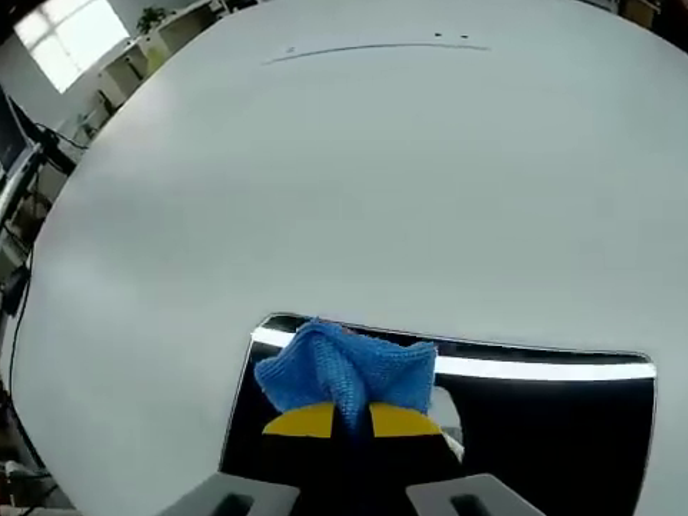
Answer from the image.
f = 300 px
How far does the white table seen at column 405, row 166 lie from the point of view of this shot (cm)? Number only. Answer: 19.7
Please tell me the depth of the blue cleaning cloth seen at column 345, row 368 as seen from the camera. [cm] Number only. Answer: 10.5
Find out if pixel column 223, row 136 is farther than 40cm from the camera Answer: No
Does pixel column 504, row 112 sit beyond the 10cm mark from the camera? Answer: Yes
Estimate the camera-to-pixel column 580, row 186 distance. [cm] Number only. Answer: 15.9
